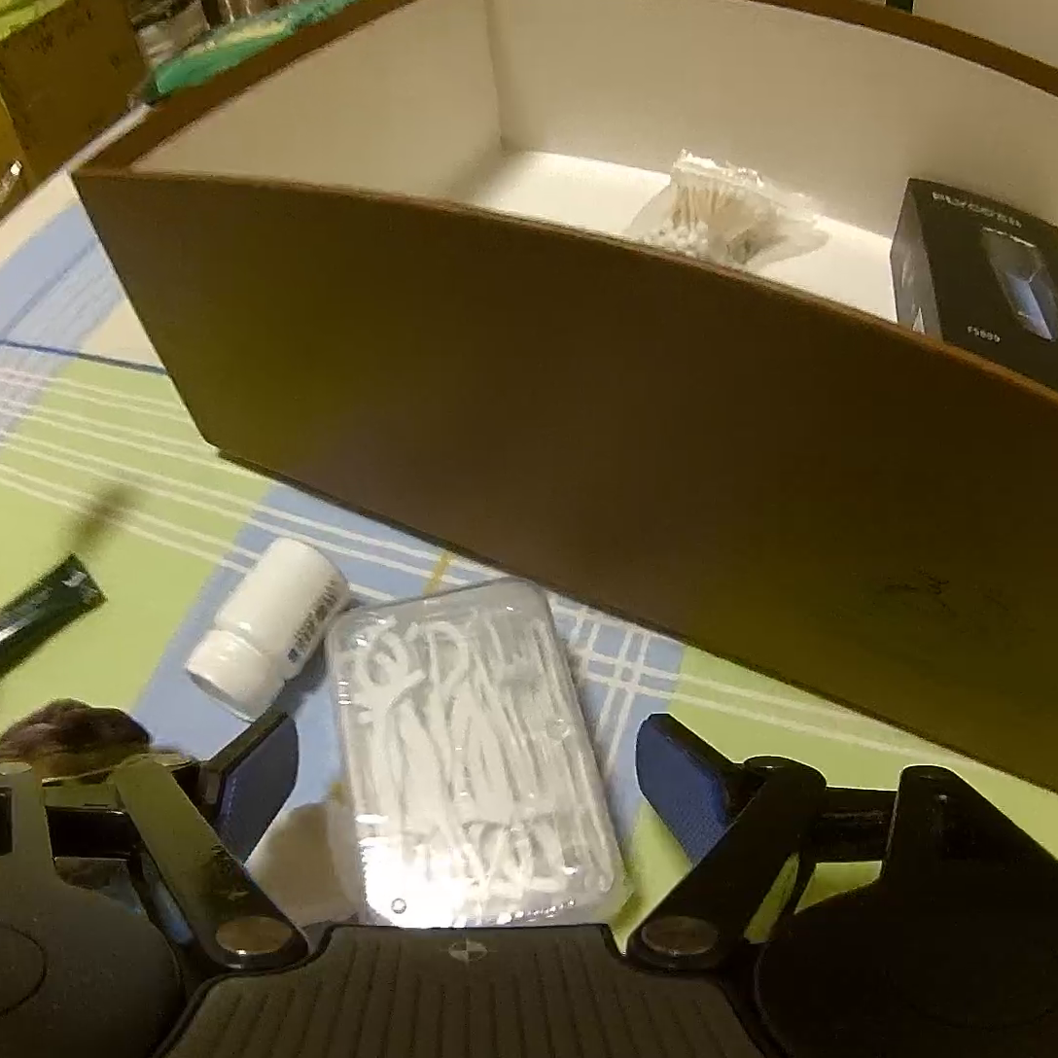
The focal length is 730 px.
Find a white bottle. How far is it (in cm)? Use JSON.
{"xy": [263, 628], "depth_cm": 18.7}
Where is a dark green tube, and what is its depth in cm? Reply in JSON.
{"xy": [12, 628], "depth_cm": 21.1}
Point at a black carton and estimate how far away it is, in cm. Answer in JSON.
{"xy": [993, 287], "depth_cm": 20.0}
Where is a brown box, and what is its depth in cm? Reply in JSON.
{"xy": [565, 424], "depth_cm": 14.6}
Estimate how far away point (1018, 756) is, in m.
0.149
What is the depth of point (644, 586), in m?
0.182
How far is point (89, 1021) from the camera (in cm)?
4.2
